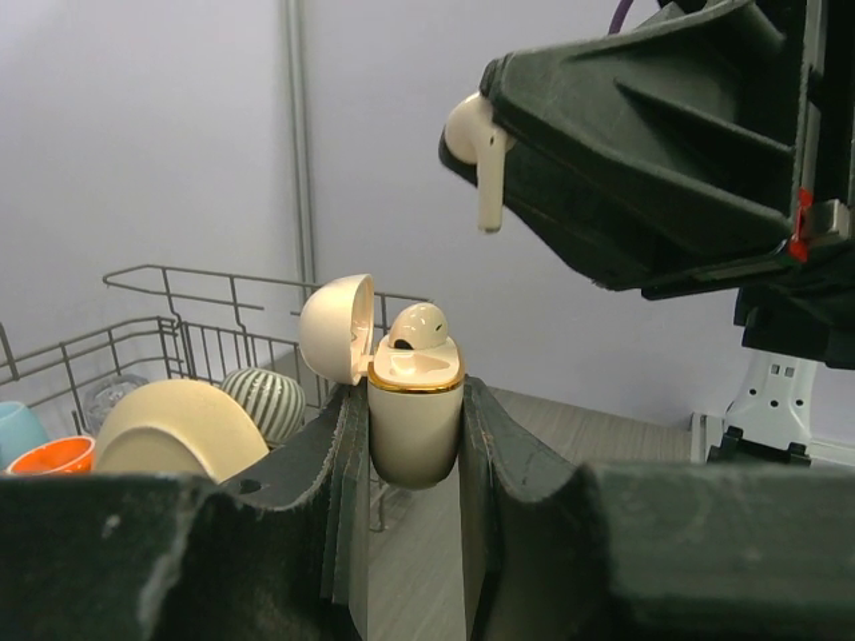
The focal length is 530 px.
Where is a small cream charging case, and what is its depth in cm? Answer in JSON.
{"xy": [414, 383], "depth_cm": 11.3}
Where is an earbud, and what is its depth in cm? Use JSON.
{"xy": [478, 143], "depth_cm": 11.5}
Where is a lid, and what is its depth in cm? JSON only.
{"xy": [337, 319], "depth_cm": 11.9}
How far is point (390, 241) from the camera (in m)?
0.947
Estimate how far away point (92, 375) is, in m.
0.681
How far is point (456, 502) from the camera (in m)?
0.601
